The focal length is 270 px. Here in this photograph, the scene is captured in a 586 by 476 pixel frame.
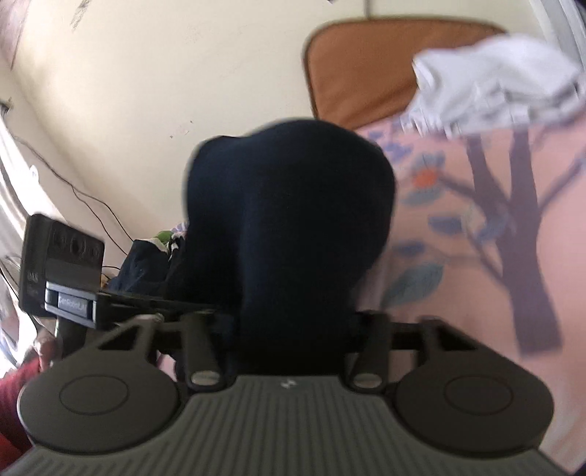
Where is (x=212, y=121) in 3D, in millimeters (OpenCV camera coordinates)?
(-162, -253, 481)

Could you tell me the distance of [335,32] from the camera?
1.075 ft

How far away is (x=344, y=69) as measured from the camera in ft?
1.179

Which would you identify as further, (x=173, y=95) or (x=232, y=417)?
(x=173, y=95)

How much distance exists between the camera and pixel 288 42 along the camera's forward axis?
0.380m

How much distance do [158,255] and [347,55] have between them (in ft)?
1.525

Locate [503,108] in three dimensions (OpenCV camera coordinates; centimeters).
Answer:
(19.0, -12.9, 17.0)

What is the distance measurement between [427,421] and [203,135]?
0.575 metres

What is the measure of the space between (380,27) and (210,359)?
0.460m

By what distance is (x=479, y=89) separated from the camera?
0.633 feet

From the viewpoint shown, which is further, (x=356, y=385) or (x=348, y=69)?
(x=348, y=69)

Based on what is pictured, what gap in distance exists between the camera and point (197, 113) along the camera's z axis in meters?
0.480

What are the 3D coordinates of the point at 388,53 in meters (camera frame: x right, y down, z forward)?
(0.141, -0.298, 0.320)

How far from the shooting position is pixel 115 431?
3.8 centimetres

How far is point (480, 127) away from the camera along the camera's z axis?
0.196 m

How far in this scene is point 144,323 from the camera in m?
0.077

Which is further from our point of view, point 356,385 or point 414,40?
point 414,40

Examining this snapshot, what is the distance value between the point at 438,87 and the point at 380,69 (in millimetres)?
137

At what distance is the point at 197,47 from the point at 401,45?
0.384 meters

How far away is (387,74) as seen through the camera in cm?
34.0

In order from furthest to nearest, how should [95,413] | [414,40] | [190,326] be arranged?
[414,40]
[190,326]
[95,413]

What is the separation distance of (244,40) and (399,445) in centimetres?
56.6

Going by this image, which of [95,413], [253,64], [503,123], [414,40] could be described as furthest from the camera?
[253,64]
